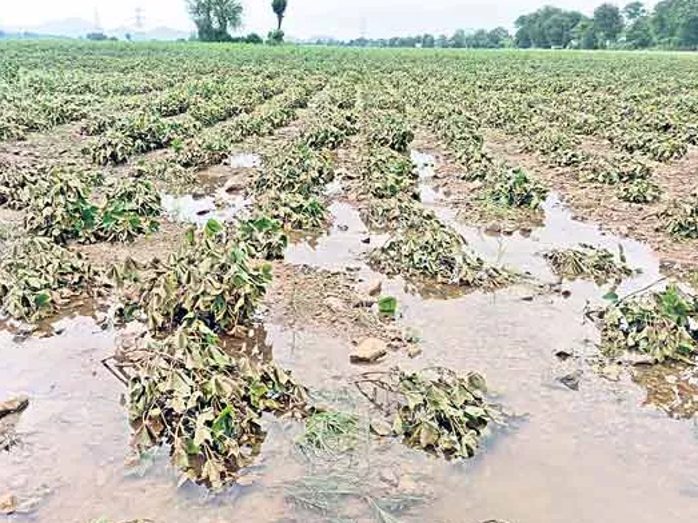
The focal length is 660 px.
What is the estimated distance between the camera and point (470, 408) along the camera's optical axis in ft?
13.6

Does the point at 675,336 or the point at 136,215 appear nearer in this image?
the point at 675,336

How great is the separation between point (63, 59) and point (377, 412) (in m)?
37.3

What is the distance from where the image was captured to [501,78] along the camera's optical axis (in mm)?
30270

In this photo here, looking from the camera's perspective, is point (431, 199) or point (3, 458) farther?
point (431, 199)

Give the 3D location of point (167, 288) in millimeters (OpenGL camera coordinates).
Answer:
(-1493, -225, -5351)

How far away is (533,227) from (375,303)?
11.2ft

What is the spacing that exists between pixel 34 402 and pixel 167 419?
1069 mm

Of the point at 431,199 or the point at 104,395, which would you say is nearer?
the point at 104,395

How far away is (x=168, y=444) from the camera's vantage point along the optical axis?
396cm

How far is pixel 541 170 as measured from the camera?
1197 cm

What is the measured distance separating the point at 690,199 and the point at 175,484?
27.8 feet

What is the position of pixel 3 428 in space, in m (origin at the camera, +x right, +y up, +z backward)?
(-2.20, -1.07, -4.10)

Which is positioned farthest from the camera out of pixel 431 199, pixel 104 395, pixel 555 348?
pixel 431 199

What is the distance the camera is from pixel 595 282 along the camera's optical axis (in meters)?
6.78

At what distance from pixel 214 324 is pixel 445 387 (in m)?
2.14

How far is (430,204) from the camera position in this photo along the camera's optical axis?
964 centimetres

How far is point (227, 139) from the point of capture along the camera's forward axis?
13494 millimetres

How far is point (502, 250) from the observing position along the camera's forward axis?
7.72 m

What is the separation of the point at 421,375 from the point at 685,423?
175 centimetres

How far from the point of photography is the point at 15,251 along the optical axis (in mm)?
6244

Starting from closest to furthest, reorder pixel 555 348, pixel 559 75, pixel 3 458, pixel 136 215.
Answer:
pixel 3 458
pixel 555 348
pixel 136 215
pixel 559 75

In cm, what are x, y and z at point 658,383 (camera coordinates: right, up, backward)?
(226, -89, -489)
